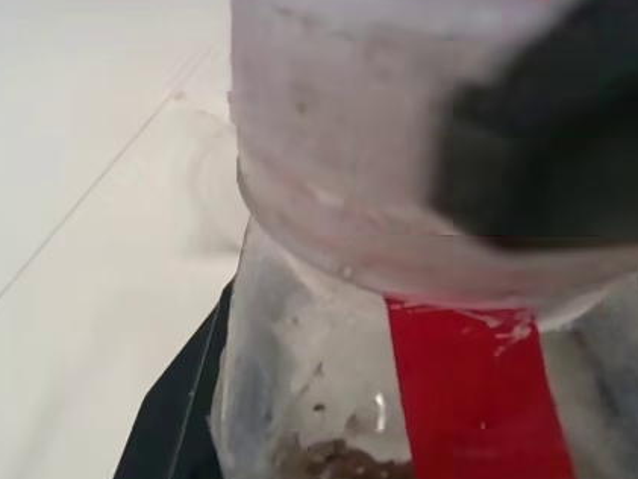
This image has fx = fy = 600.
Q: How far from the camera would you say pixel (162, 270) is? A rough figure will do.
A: Approx. 28 cm.
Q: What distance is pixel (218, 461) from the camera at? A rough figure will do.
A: Approx. 7 cm.
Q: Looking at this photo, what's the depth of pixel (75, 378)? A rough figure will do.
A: Approx. 24 cm.
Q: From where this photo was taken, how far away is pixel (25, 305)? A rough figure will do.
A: Approx. 27 cm.
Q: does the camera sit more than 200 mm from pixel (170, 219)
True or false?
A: True.
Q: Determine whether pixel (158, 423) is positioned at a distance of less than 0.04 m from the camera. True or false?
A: False.
